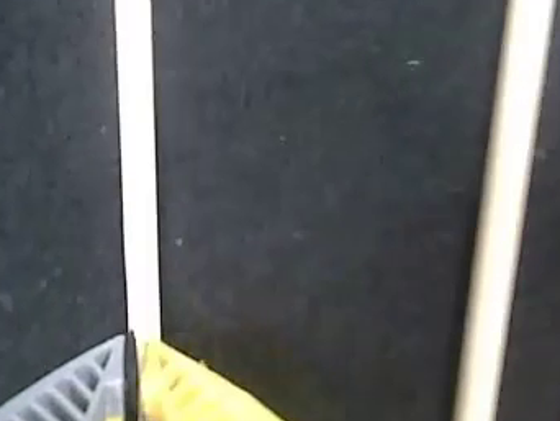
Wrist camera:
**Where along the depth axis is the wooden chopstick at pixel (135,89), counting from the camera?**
About 13.1 centimeters from the camera.

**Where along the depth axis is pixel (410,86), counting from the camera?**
About 14.2 centimeters from the camera.

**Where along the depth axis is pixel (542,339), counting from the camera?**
About 15.7 centimeters from the camera.

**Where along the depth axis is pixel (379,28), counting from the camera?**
About 13.9 centimeters from the camera.

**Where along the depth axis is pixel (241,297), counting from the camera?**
About 14.3 centimeters from the camera.

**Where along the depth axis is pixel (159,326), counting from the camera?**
About 14.1 centimeters from the camera.

